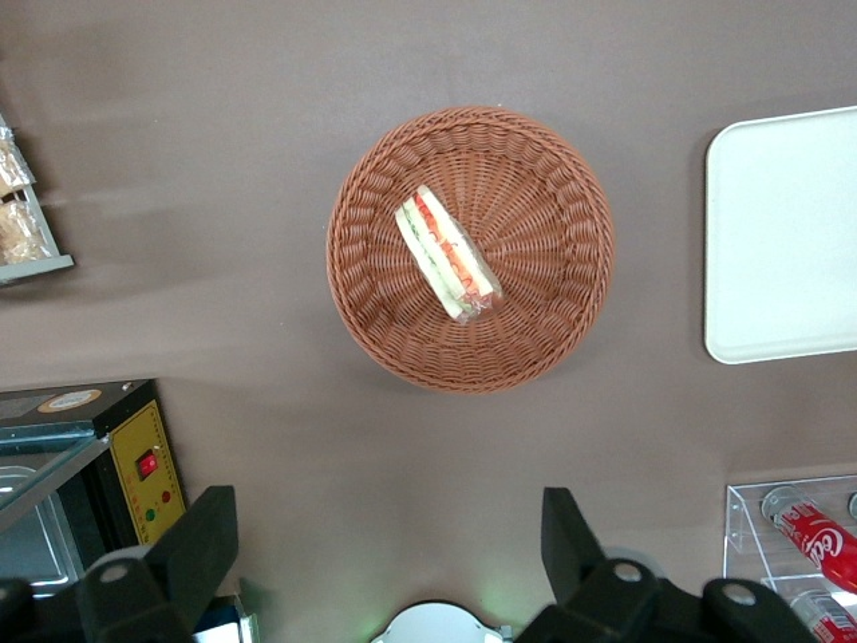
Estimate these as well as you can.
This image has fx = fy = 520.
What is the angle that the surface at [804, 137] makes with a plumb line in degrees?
90
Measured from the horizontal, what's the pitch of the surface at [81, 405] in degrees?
89
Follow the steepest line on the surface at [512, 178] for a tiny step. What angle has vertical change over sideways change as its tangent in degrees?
4
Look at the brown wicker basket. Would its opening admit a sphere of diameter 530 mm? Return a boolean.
False
